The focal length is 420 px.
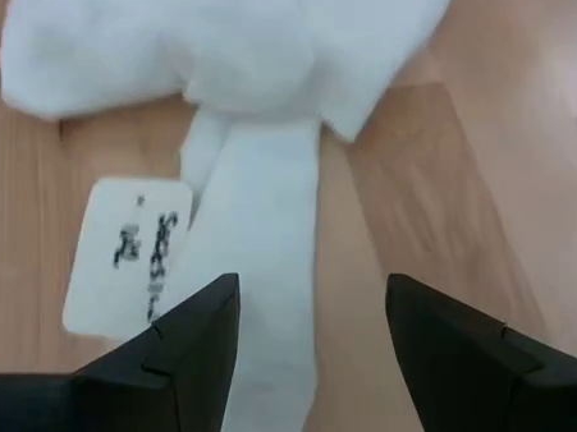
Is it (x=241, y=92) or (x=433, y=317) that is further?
(x=241, y=92)

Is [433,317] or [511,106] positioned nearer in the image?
[433,317]

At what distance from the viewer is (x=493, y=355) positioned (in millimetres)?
63

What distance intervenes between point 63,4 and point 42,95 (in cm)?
3.0

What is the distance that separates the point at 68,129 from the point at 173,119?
0.04 metres

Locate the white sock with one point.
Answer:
[248,152]

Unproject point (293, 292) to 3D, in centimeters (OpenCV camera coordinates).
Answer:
(0.1, 2.2, 12.2)

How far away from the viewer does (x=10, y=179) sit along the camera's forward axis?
134mm

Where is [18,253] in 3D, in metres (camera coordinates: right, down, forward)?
(-0.084, 0.012, 0.125)

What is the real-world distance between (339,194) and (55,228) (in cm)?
9.2

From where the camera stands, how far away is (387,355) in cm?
12.2

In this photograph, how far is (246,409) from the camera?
0.370 feet

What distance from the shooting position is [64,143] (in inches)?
5.49

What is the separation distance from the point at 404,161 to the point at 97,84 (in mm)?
103

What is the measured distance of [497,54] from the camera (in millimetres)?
165

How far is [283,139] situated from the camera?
0.13 meters

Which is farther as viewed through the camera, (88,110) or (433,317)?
(88,110)

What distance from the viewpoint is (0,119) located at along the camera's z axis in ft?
0.46

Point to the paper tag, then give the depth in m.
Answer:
(126, 257), 0.125 m
